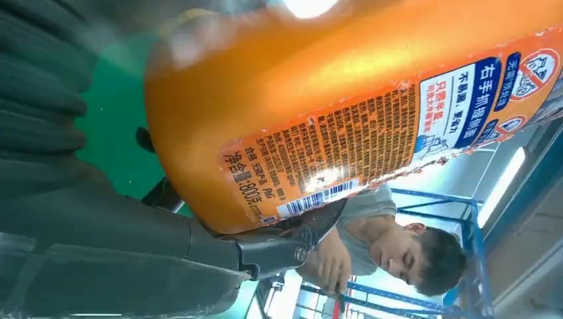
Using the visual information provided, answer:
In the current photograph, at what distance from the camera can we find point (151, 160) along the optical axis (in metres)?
0.368

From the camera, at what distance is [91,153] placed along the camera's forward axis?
287mm

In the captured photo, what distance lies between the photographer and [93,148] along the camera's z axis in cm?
28.9

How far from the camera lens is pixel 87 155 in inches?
11.18
